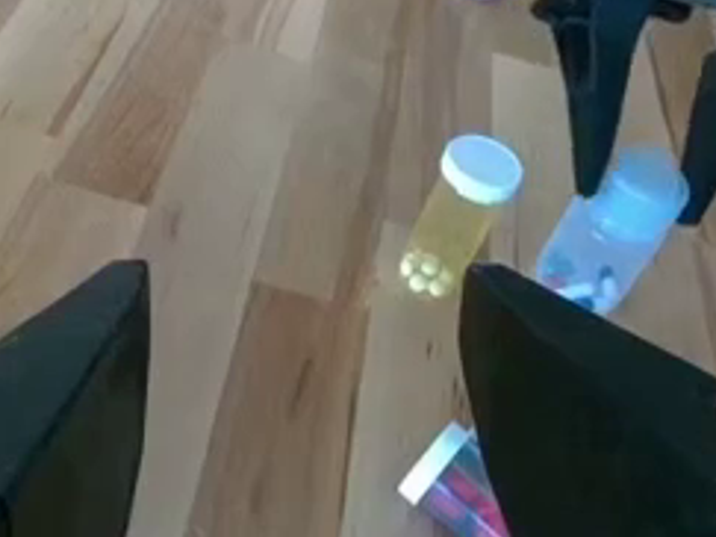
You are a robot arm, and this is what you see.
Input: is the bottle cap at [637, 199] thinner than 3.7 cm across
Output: Yep.
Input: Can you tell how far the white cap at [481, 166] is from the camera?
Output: Approx. 32.1 cm.
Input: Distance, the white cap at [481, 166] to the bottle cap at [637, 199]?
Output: Approx. 5.4 cm.
